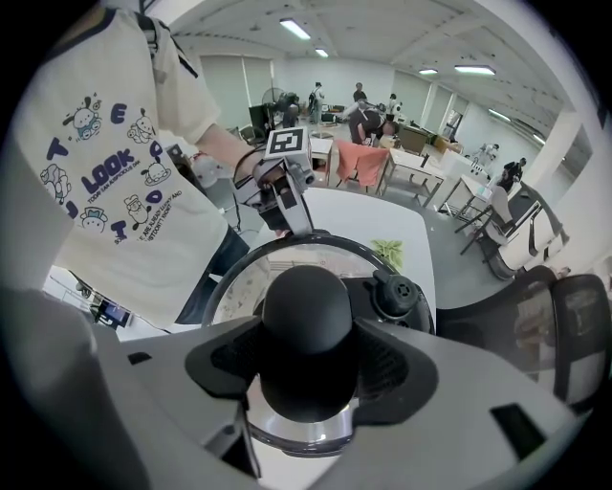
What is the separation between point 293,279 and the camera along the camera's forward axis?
3.99 inches

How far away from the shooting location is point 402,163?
4.621ft

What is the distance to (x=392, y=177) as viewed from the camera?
1.809 meters

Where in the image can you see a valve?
(398,293)

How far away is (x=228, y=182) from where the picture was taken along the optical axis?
211.0 centimetres

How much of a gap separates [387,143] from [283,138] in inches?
135.74

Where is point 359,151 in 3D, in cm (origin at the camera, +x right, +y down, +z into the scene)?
(57.9, -112.4, 147.6)

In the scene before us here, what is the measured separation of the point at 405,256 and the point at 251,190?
17.85 inches

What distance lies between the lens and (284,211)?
7.73 inches

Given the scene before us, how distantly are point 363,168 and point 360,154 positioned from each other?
0.197 meters

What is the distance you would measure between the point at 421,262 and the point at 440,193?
2.803 metres

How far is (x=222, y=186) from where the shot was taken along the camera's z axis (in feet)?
6.763

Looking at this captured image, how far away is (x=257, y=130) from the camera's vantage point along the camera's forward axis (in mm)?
2959

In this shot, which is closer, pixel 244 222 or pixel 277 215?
pixel 277 215

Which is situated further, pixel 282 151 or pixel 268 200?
pixel 268 200

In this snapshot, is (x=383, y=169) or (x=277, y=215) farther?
(x=383, y=169)

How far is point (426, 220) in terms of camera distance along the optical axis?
1.581m

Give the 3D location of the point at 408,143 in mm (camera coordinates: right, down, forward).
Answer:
(2716, -2859, 3001)
